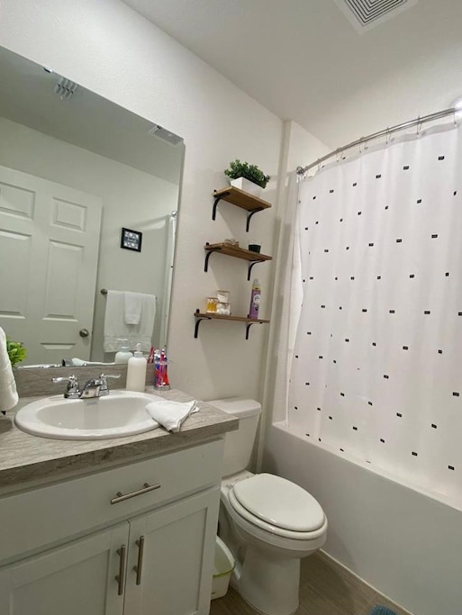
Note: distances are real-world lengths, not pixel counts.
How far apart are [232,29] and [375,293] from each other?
4.48 feet

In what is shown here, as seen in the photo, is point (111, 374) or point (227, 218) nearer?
point (111, 374)

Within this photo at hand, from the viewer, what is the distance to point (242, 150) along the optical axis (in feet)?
5.96

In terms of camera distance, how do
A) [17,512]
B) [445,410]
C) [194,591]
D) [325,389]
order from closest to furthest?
[17,512], [194,591], [445,410], [325,389]

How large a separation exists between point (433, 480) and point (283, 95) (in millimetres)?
2118

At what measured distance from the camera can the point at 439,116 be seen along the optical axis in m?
1.36

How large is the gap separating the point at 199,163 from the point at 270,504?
166cm

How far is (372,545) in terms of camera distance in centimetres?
134

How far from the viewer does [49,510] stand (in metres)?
0.73

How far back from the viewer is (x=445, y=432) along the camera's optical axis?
1213 millimetres

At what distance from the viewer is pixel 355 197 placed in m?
1.65

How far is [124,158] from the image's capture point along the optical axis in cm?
142

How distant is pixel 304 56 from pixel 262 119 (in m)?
0.42

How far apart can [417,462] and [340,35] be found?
1928mm

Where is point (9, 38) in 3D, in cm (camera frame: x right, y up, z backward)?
(-76, 92, -117)

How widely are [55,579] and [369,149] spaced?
210 cm

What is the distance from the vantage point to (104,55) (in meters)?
1.35

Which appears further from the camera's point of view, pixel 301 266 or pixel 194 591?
pixel 301 266

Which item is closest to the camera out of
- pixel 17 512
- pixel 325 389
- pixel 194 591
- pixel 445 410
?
pixel 17 512

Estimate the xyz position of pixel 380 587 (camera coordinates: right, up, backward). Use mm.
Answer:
(707, -1324, -1307)

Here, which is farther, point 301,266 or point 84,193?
point 301,266

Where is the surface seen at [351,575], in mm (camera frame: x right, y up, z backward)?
(605, -1344, -1395)

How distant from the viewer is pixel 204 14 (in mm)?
1402
